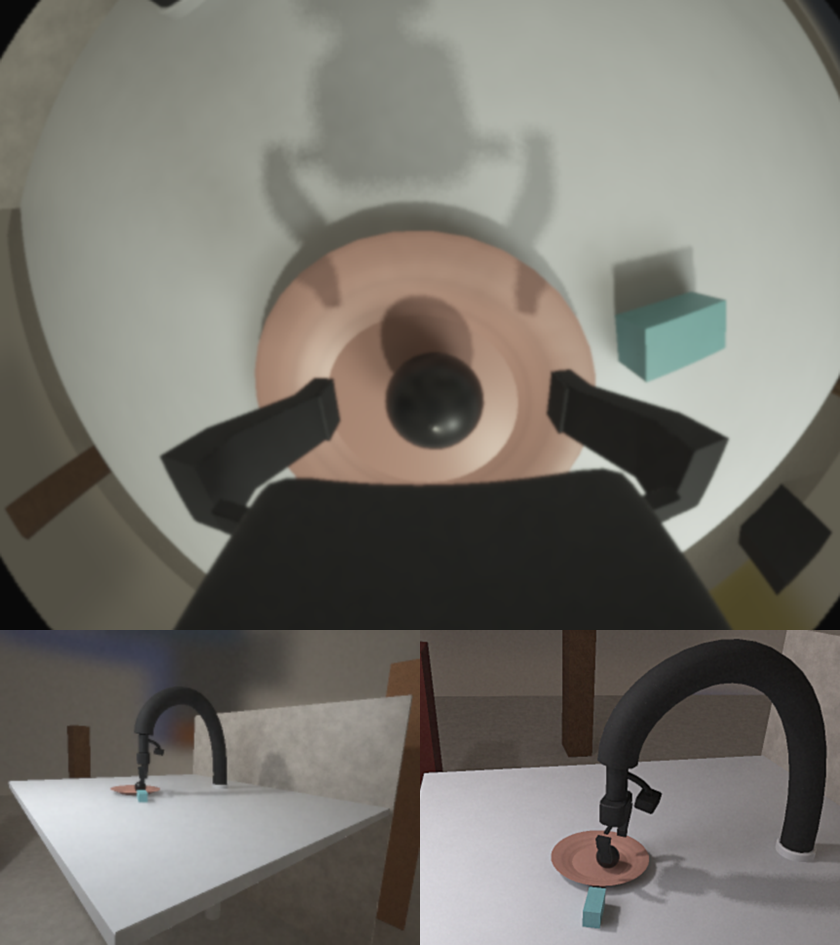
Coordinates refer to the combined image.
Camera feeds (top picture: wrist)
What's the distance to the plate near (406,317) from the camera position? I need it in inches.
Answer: ~6.8 inches.
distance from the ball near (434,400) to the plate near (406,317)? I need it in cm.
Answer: ~5.7 centimeters.
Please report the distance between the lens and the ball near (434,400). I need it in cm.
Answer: ~12.9 centimeters.
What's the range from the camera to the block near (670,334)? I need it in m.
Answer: ~0.127 meters.
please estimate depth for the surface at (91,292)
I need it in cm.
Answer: ~21.0 centimeters.
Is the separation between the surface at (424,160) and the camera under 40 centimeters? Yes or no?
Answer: Yes.
